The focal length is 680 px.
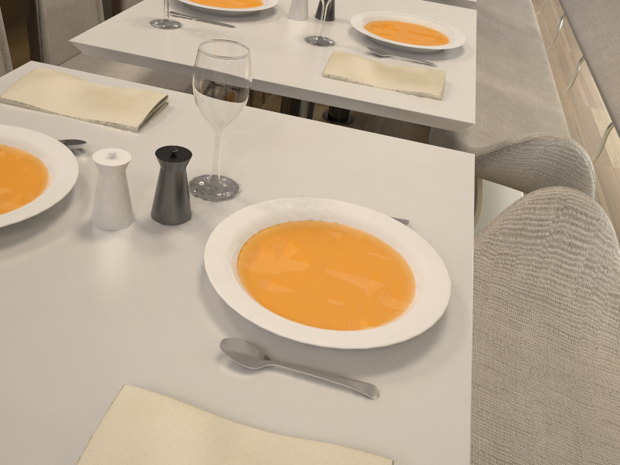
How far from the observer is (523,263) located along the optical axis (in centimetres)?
139

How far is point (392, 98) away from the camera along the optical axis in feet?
4.92

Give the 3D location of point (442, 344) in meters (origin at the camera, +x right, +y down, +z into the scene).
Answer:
(0.16, 0.13, 0.84)

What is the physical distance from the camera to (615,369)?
133 cm

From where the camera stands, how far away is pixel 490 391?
1169 mm

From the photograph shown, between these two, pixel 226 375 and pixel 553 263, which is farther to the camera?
pixel 553 263

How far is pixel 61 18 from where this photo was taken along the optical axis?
2143mm

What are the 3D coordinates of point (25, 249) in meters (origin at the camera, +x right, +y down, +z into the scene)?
(-0.37, 0.02, 0.88)

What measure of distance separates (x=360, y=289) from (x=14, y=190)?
51cm

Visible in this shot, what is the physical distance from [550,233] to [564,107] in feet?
8.76

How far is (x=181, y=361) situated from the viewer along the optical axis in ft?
2.49

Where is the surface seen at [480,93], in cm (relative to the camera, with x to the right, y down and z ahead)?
(59, -48, 236)

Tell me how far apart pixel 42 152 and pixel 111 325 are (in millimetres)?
390

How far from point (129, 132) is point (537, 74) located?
82.7 inches

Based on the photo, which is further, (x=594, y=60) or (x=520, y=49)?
(x=520, y=49)

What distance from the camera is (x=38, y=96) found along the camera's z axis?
1237 mm

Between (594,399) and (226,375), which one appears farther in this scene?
(594,399)

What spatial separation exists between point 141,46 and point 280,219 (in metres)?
0.80

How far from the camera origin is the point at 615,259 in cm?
140

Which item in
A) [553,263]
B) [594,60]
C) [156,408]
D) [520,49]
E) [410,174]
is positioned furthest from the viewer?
[520,49]

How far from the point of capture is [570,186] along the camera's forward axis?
175 centimetres

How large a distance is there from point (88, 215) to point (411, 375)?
0.50m

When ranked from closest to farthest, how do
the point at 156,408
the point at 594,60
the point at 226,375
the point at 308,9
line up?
the point at 156,408
the point at 226,375
the point at 308,9
the point at 594,60
